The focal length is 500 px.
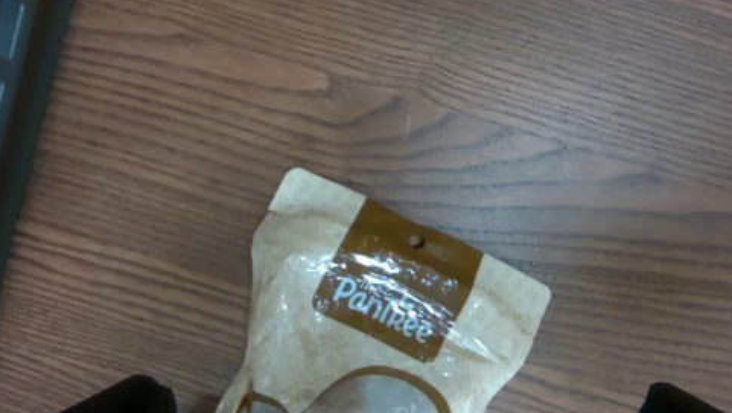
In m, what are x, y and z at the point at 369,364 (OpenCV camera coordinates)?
(0.002, 0.080, 0.245)

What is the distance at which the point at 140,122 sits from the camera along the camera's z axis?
0.916ft

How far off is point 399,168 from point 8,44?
0.19 m

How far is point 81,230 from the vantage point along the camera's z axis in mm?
280

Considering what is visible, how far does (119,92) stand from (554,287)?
259 mm

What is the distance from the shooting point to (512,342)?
9.93 inches

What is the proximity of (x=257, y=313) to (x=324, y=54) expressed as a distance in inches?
5.56

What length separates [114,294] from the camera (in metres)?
0.28

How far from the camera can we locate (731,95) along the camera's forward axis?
0.838ft

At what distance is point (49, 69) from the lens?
275 millimetres

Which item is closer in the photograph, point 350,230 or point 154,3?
point 350,230

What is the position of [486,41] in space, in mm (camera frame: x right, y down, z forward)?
(65, -88, 267)

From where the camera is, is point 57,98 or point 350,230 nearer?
point 350,230

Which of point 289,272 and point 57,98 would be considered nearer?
point 289,272

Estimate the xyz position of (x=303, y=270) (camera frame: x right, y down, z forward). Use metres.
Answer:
(-0.030, 0.031, 0.242)

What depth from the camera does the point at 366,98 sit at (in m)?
0.27

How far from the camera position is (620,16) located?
0.858 ft

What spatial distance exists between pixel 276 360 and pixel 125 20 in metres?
0.20

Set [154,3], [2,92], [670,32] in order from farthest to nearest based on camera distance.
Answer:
[154,3] → [670,32] → [2,92]

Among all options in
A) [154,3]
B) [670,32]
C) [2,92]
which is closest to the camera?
[2,92]

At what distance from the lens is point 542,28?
26.4 cm

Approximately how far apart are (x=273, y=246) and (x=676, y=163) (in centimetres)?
21.8

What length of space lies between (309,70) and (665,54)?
19.3 centimetres
